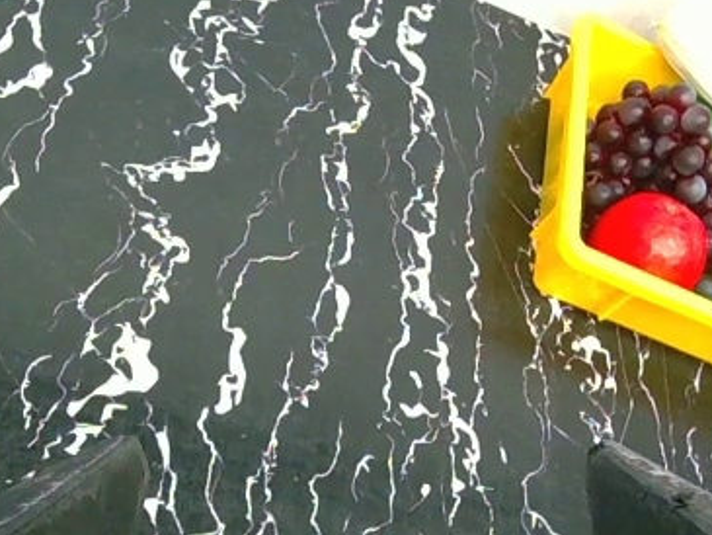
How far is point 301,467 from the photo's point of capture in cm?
39.8

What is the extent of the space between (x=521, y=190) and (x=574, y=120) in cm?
6.3

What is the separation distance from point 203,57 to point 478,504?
0.34m

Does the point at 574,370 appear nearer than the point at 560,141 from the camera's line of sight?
Yes

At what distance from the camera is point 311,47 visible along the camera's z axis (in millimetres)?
567

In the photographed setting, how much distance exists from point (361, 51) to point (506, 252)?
18.7cm

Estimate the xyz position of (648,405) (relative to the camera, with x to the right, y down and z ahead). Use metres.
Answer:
(0.201, 0.094, 0.509)

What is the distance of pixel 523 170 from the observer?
1.919 ft

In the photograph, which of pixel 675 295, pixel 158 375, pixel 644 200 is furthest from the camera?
pixel 644 200

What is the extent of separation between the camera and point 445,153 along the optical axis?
22.12 inches

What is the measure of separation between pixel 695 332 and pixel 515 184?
166 millimetres

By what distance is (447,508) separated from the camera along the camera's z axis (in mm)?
416

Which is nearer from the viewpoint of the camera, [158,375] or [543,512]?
[158,375]

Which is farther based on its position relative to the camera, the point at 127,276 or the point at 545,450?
the point at 545,450

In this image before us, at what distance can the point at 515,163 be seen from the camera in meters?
0.58

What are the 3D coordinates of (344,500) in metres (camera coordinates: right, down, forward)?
(-0.006, 0.125, 0.397)

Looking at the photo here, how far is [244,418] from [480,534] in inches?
5.82

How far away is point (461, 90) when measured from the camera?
605 mm

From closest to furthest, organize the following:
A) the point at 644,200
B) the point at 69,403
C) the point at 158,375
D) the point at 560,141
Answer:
1. the point at 69,403
2. the point at 158,375
3. the point at 644,200
4. the point at 560,141

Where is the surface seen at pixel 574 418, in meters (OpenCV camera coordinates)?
(0.141, 0.097, 0.480)

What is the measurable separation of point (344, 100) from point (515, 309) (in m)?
0.19

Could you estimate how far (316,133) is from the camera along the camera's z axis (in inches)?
20.69

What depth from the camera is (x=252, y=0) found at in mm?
571
